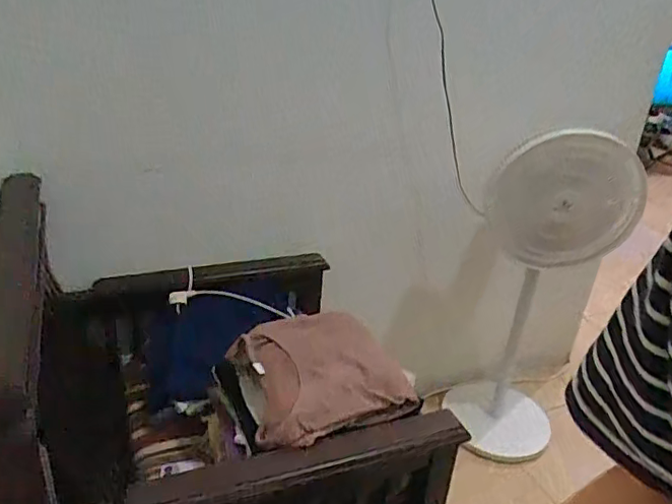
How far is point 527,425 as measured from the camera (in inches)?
67.34

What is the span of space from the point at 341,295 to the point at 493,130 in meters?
0.55

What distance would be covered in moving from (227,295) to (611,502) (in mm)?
976

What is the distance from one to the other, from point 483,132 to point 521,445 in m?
0.92

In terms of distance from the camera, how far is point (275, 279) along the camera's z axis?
1.33m

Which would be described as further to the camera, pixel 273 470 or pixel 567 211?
pixel 567 211

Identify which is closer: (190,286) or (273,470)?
(273,470)

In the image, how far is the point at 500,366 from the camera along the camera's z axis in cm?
192.9

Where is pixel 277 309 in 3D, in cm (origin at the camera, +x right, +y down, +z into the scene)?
(-13.4, 13.2, 134.2)

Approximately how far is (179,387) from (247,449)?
1.245 ft

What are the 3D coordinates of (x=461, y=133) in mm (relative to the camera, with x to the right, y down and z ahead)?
(276, -261, 1287)

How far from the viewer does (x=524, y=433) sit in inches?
66.56

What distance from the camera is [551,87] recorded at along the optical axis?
1214mm

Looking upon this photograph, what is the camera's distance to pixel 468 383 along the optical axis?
1890 millimetres

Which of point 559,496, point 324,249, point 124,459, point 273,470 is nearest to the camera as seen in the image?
point 273,470

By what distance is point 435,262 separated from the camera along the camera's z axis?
1.65m

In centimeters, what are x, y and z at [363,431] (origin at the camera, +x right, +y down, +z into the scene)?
(4.2, 27.3, 88.8)

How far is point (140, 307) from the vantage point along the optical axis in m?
1.17

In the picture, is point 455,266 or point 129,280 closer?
point 129,280

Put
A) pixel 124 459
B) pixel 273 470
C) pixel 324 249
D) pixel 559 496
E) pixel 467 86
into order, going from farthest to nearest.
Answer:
1. pixel 559 496
2. pixel 324 249
3. pixel 467 86
4. pixel 124 459
5. pixel 273 470

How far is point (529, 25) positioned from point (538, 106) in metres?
0.16

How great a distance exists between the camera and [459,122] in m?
1.28

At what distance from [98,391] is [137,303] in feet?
0.60
